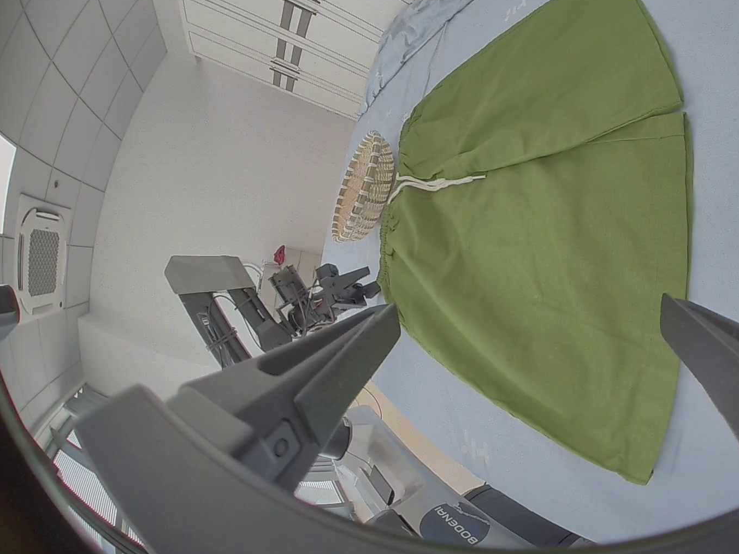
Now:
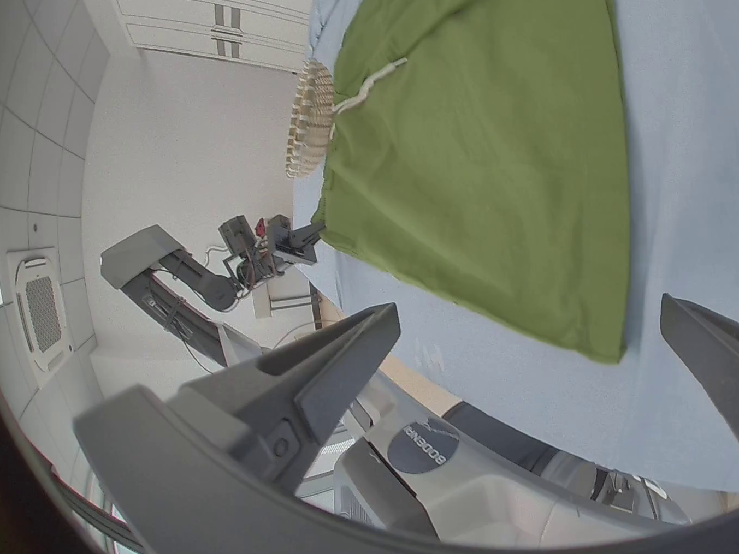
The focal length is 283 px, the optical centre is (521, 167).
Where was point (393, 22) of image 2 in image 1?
[474, 141]
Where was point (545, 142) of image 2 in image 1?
[618, 315]
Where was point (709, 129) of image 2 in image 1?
out of view
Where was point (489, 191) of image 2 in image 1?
[561, 338]
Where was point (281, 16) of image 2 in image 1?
[343, 62]
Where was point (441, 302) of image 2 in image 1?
[493, 409]
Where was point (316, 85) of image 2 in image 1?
[379, 163]
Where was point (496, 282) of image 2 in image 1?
[556, 410]
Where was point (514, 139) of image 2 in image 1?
[590, 303]
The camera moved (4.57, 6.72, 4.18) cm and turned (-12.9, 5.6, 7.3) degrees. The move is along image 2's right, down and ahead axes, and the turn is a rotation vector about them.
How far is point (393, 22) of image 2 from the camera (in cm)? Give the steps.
Match in image 1: (474, 141)
Lens distortion: too large to triangulate
Estimated depth ≈ 28.6 cm
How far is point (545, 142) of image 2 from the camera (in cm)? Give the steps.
Match in image 1: (618, 315)
Lens distortion: too large to triangulate
Estimated depth ≈ 16.2 cm
